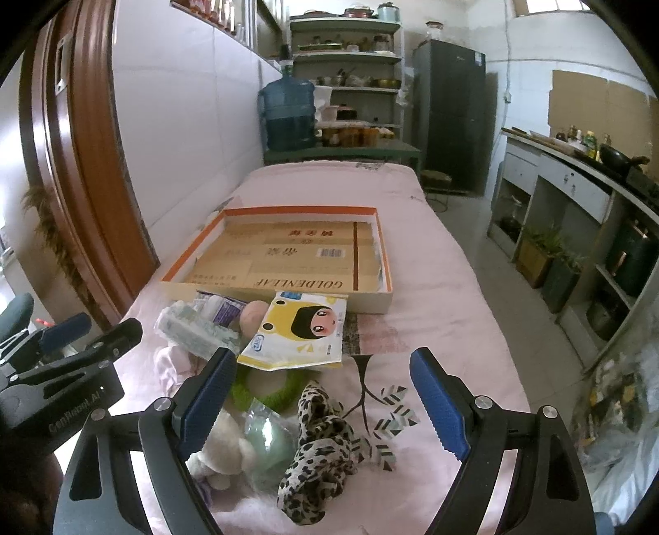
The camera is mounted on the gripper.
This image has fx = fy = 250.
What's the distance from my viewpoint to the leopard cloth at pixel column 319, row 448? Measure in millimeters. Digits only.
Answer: 125
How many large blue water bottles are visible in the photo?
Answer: There is one large blue water bottle.
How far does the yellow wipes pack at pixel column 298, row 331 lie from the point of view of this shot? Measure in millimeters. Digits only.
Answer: 209
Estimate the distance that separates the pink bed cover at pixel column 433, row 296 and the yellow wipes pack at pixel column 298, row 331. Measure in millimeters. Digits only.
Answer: 192
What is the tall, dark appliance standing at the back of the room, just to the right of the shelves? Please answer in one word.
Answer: Refrigerator
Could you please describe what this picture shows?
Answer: The picture shows gripper jaws in front of a pink-covered surface holding a cardboard box and an assortment of soft items and packages, in a room with shelves, a dark refrigerator and a kitchen counter.
